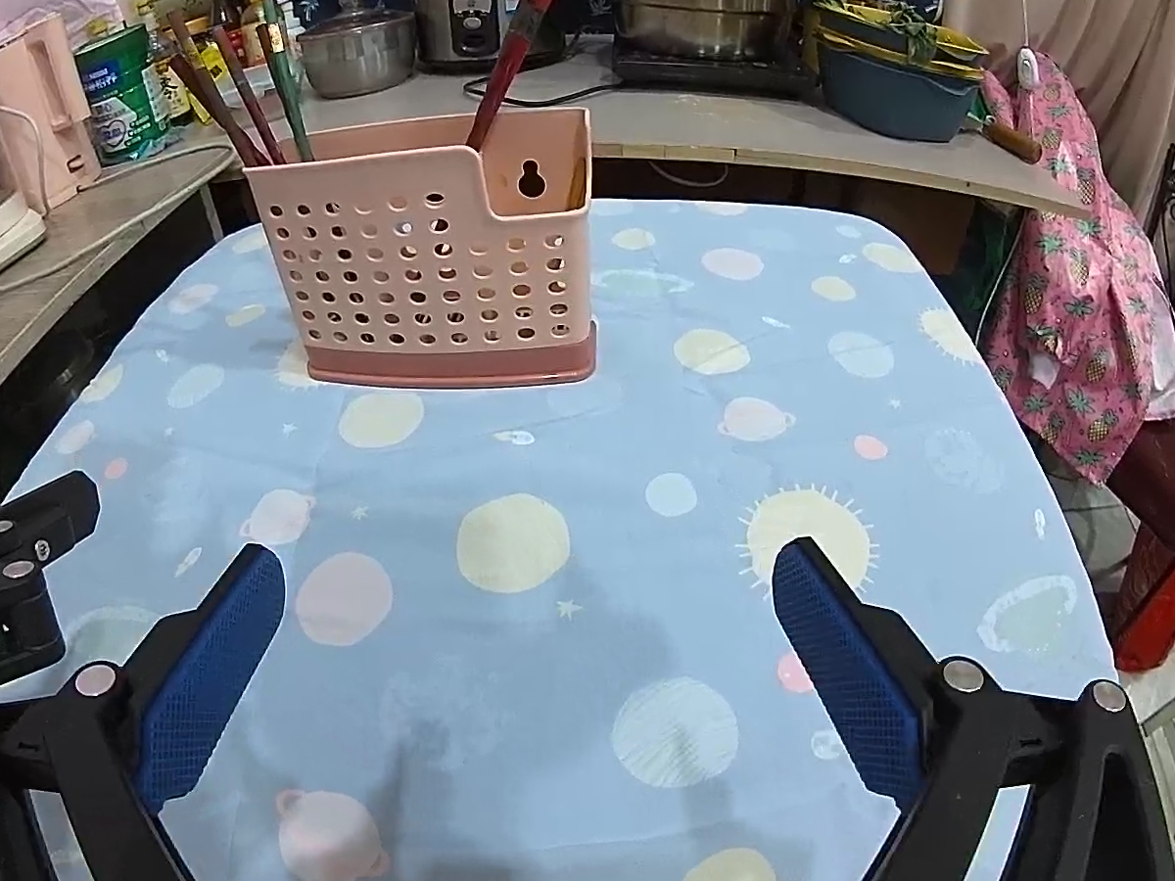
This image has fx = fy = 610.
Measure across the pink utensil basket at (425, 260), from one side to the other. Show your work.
Real size ≈ 16.0 cm
Edge pixels: (416, 119), (427, 387)
Apparent size = √((427 - 416)² + (387 - 119)²) = 268 px
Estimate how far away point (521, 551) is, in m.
0.272
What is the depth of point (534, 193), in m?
0.345
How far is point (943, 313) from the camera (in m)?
0.382
